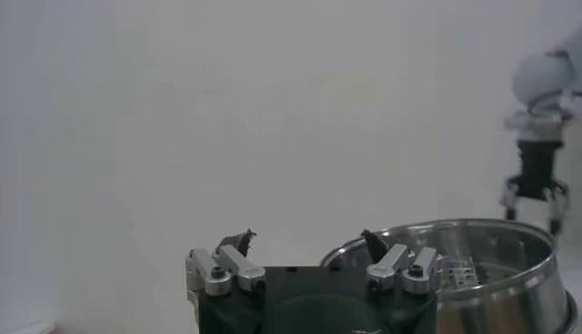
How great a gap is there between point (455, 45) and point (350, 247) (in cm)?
58.9

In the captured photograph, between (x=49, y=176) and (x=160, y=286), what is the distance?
354mm

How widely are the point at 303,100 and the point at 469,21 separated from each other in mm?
469

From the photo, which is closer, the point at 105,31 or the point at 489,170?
the point at 105,31

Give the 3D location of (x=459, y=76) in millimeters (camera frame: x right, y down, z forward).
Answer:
(421, -231, 747)

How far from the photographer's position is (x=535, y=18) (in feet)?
2.513

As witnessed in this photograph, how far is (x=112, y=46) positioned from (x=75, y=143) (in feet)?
0.763

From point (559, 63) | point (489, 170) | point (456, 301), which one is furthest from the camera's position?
point (489, 170)

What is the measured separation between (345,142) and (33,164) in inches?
28.02

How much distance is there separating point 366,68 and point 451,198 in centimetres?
38.7

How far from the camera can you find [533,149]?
1.701 ft

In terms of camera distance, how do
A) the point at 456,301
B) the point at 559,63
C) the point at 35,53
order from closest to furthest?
the point at 456,301 < the point at 559,63 < the point at 35,53

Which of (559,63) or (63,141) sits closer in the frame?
(559,63)

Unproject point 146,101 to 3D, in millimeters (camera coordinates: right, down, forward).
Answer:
(-331, -152, 676)

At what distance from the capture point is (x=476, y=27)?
74.6 cm

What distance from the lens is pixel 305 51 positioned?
0.702m

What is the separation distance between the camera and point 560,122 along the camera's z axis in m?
0.479

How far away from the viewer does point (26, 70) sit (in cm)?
64.3

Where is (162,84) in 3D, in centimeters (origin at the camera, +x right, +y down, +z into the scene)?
(-29.6, -18.9, 67.6)

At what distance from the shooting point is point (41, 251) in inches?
26.67

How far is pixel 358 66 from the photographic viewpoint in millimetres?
718

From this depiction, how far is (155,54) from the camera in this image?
670 mm

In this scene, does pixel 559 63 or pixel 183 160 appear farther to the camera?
pixel 183 160
